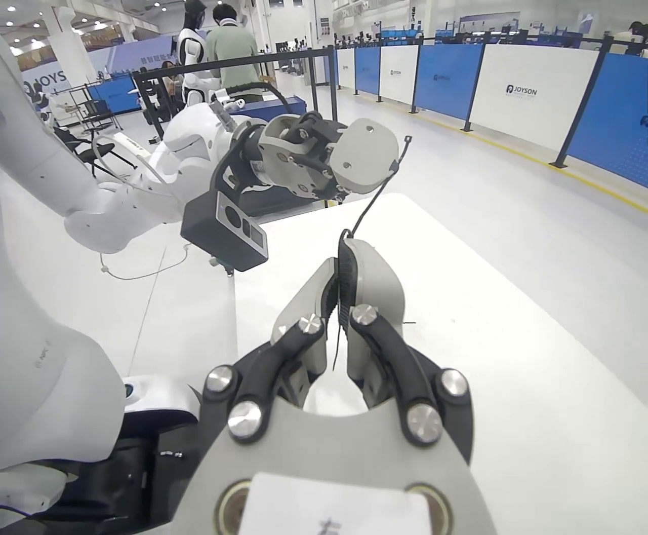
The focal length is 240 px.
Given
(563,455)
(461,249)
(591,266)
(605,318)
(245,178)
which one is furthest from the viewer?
(591,266)

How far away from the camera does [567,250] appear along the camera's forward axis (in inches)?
60.50

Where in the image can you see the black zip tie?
[374, 200]

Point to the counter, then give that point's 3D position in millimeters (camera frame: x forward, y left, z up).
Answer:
[455, 303], at (506, -256, -92)

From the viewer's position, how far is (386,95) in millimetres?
4379

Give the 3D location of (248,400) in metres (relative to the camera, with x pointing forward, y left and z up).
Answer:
(0.062, 0.022, -0.037)

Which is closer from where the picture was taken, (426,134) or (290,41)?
(426,134)

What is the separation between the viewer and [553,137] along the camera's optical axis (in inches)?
91.33

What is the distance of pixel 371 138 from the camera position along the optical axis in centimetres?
18.1

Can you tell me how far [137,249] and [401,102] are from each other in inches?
176.47

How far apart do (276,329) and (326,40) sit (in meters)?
7.26

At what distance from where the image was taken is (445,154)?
2762mm

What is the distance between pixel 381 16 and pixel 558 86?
412.1cm

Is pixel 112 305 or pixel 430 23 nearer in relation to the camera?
pixel 112 305

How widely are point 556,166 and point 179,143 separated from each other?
3.32 meters

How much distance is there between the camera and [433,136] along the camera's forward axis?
10.602 ft

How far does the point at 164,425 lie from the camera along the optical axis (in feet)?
2.37

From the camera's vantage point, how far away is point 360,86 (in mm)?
4966

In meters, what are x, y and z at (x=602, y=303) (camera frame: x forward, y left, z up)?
(1.225, -1.428, -0.236)
